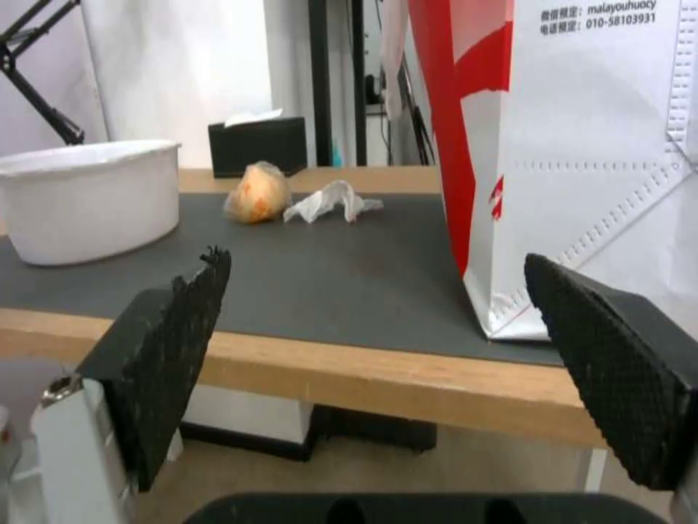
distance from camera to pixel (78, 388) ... 0.067 m
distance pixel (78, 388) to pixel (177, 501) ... 1.261 m
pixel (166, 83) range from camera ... 0.964 m
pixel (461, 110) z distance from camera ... 0.260 m
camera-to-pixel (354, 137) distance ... 1.553 m
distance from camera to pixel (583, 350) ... 0.093 m
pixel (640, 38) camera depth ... 0.195 m
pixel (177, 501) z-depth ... 1.093 m
